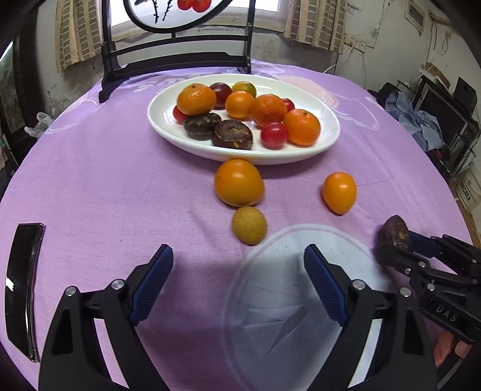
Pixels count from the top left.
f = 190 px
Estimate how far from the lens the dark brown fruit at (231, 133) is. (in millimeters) 171
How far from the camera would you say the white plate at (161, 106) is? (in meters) 0.22
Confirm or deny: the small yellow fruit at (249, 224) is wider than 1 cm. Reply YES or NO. YES
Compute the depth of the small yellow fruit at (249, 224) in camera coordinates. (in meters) 0.13
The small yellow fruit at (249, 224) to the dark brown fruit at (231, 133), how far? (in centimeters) 9
